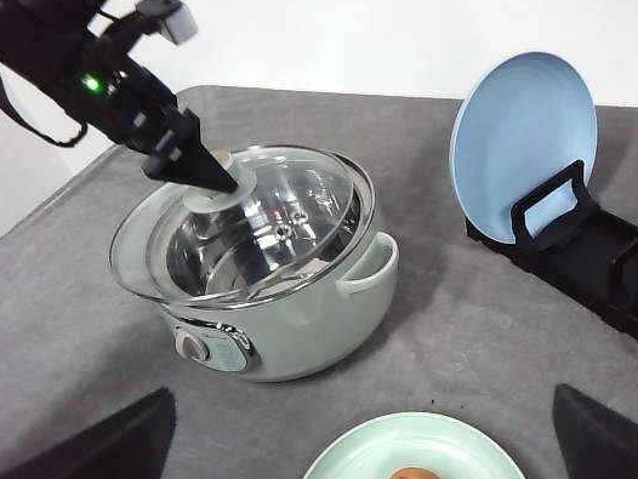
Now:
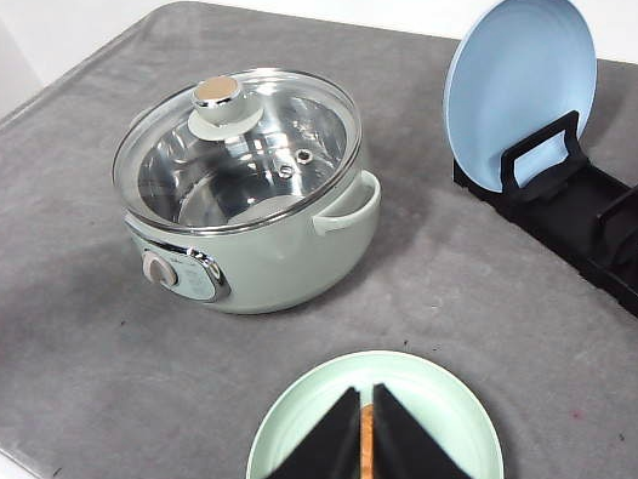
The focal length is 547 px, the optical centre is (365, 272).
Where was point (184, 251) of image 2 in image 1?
[214, 326]
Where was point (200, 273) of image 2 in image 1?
[231, 346]
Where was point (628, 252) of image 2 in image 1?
out of view
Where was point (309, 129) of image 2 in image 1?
[324, 197]
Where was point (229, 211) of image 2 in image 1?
[253, 281]
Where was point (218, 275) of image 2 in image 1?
[248, 346]
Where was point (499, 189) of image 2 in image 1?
[512, 241]
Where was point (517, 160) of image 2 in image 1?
[527, 211]
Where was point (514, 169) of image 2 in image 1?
[525, 220]
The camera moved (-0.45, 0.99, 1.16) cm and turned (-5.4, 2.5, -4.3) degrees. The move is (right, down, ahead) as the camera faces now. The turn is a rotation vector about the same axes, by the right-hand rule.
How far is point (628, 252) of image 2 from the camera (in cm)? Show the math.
In image 1: out of view, so can't triangulate
Depth by eye ≈ 52.9 cm
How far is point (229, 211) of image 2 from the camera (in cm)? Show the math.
In image 1: (253, 281)
Lens distortion: small
With the camera's turn undone = (253, 281) rotated by (5.4, -2.5, 4.3) degrees = (229, 220)
Disparity in y = 220 - 211 = 9 px, too small to triangulate
Depth by eye ≈ 62.5 cm
